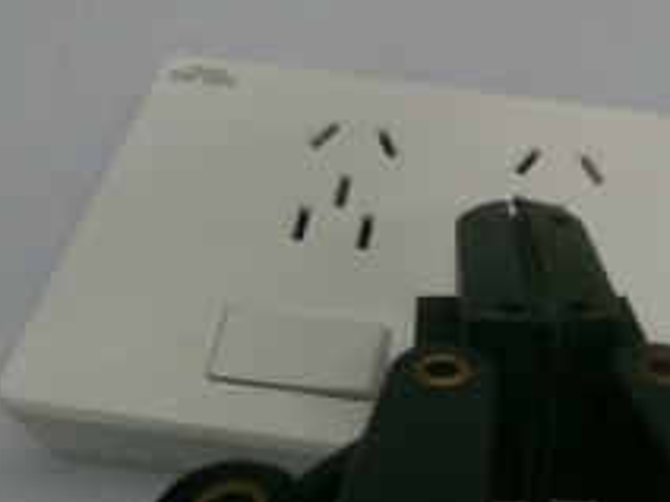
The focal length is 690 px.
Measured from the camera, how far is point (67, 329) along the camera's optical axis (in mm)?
129

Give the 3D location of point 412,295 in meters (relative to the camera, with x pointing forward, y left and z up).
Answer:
(0.127, -0.015, -0.008)

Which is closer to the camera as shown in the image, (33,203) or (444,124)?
(444,124)

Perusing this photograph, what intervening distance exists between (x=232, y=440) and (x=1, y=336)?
68 millimetres

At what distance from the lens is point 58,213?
0.17 metres

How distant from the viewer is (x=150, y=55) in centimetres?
20.3

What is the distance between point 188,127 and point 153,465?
6.9 cm

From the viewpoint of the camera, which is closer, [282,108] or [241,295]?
[241,295]

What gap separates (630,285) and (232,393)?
0.07 metres

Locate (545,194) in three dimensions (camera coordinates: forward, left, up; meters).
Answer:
(0.137, -0.044, 0.012)

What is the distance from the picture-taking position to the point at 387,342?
0.397 ft

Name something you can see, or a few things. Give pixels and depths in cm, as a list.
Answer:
- flat rectangular button (298,352): 12.1 cm

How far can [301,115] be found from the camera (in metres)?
0.15

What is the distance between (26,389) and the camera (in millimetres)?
123

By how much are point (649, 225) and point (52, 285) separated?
11.5cm

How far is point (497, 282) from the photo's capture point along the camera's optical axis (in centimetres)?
8.4

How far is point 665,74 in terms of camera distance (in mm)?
189

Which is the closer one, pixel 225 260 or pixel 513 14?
pixel 225 260
